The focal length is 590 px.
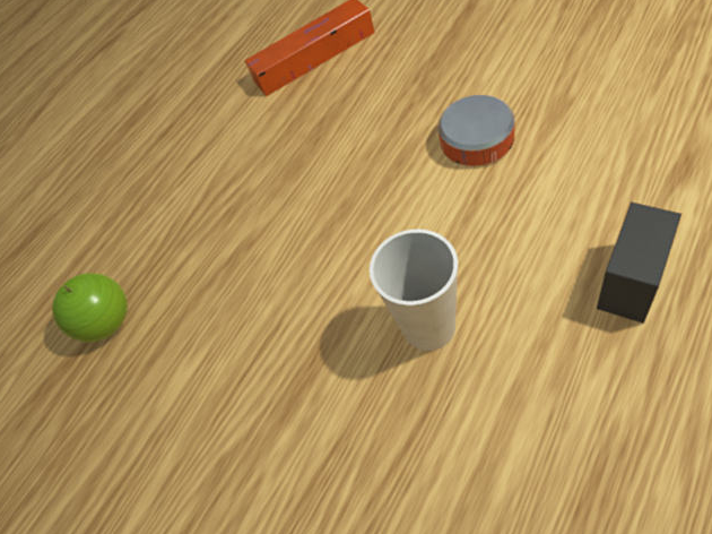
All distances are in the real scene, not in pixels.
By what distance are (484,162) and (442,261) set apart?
0.637 ft

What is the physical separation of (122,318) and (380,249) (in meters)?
0.32

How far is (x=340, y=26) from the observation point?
2.635 ft

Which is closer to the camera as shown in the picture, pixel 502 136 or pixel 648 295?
pixel 648 295

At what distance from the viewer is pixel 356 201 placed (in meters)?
0.68

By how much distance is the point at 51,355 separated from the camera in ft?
2.18

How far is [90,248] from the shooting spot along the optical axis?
739 millimetres

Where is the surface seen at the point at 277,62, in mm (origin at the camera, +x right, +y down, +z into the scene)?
(-105, -272, 791)

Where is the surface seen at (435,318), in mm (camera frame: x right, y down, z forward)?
(67, 43, 500)

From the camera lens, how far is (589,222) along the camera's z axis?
602 millimetres

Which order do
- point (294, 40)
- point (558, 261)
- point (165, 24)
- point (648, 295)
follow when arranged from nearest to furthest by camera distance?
point (648, 295) → point (558, 261) → point (294, 40) → point (165, 24)

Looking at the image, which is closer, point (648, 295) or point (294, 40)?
point (648, 295)

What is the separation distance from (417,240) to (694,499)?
0.963ft

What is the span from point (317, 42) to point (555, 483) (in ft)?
2.02

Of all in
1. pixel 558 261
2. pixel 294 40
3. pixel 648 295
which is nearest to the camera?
pixel 648 295

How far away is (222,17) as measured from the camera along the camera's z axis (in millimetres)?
947

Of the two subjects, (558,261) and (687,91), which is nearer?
(558,261)

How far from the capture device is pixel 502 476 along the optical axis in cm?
49.2

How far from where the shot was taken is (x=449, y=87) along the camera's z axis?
74.9cm

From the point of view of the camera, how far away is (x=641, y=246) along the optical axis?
50.1 centimetres

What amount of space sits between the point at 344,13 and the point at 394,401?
547 mm

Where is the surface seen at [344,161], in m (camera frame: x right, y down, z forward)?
(-0.014, -0.129, 0.722)

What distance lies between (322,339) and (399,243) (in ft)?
0.48
